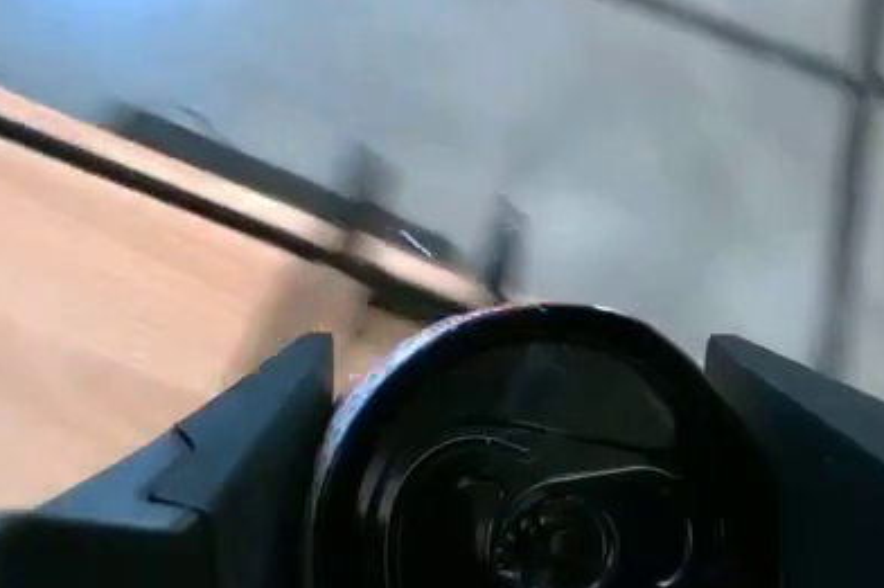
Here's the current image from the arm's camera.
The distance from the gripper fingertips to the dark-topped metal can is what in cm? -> 2.8 cm.
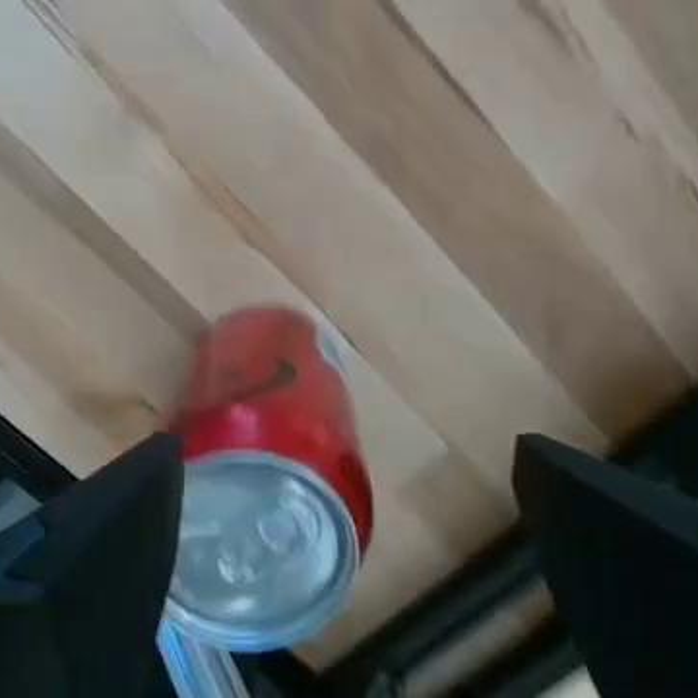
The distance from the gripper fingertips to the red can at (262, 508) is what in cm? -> 4.8 cm.
